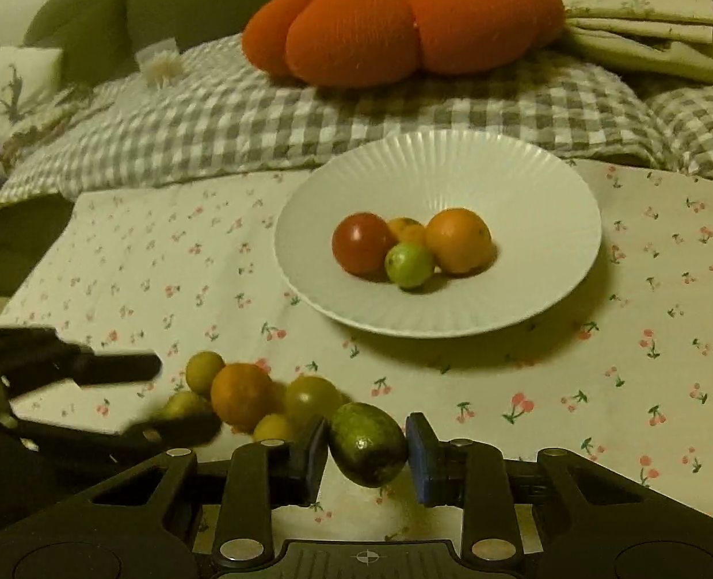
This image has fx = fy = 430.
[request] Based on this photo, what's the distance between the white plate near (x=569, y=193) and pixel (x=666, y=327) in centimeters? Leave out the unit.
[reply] 11.0
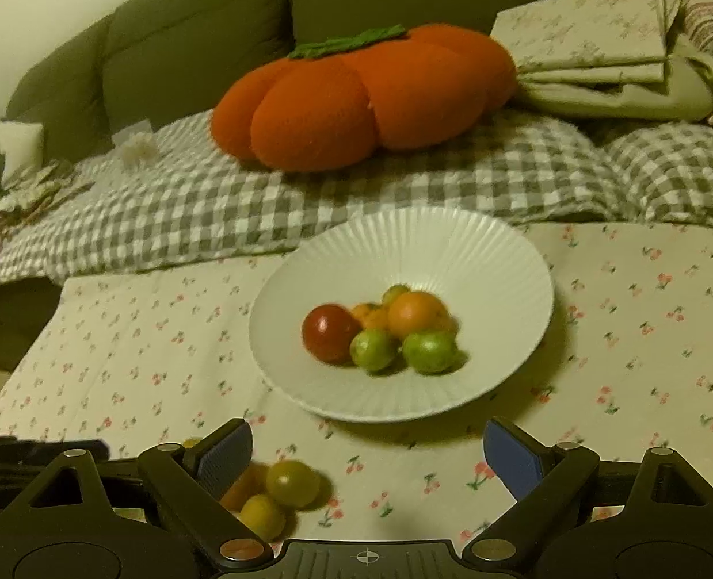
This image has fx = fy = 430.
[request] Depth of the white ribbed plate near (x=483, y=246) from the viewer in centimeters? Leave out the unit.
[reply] 32.2
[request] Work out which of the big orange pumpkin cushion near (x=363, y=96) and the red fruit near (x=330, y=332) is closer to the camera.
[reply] red fruit
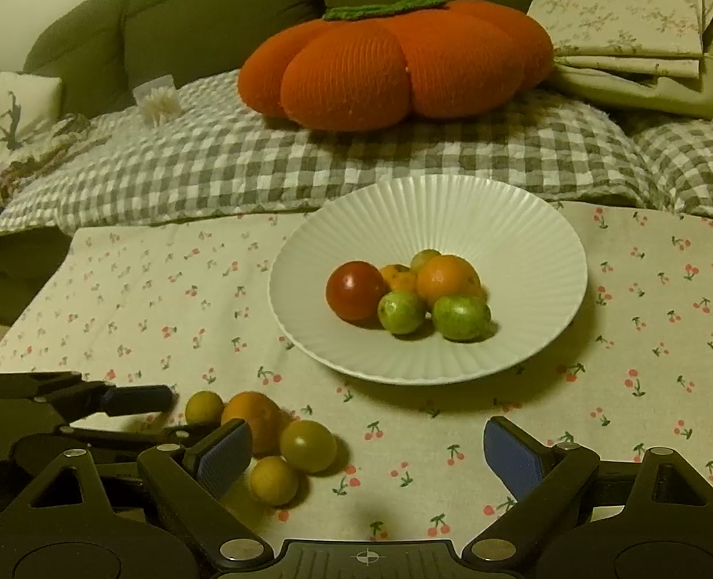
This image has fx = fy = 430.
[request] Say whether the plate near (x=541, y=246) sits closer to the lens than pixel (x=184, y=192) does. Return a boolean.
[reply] true
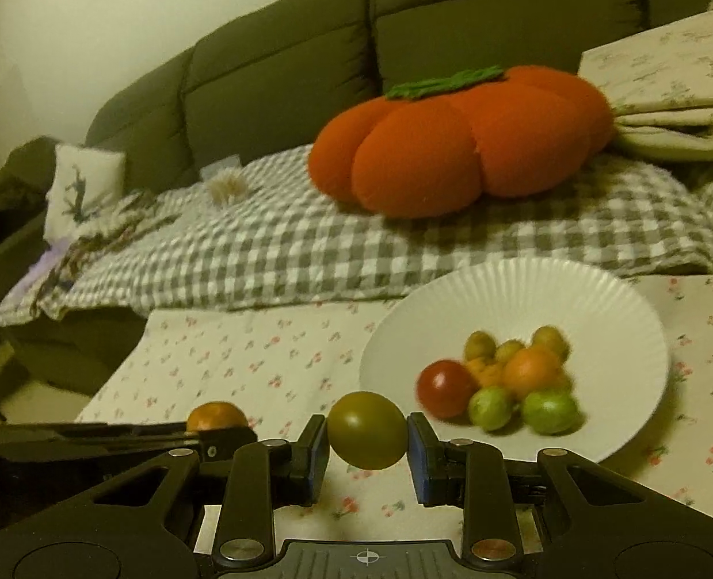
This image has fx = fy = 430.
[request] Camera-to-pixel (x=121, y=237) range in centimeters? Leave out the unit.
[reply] 92.9
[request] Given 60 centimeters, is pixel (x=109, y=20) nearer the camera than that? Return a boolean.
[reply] false
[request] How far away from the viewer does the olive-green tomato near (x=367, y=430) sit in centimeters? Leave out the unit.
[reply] 12.9
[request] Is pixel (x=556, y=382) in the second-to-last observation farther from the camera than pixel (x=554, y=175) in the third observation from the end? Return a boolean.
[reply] false
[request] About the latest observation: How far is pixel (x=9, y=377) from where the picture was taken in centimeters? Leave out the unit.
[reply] 148.9
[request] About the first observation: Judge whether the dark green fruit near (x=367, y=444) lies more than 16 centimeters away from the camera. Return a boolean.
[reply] false
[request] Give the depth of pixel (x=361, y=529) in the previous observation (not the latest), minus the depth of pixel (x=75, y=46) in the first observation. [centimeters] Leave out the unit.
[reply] -70.6
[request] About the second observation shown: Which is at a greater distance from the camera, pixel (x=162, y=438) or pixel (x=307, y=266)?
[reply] pixel (x=307, y=266)
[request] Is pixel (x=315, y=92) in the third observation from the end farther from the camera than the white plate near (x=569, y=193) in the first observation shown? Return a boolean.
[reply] true
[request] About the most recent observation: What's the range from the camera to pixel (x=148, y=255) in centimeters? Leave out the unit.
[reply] 63.3
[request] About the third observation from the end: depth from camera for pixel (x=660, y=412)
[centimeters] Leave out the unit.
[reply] 20.6
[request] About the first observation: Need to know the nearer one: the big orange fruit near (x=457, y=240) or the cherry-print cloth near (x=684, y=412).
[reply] cherry-print cloth
